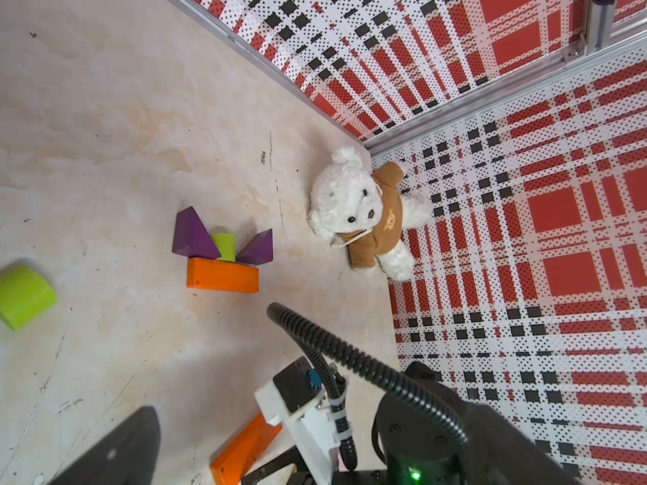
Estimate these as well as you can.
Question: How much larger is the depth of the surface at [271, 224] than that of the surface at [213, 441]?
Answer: Roughly 13.9 cm farther from the camera.

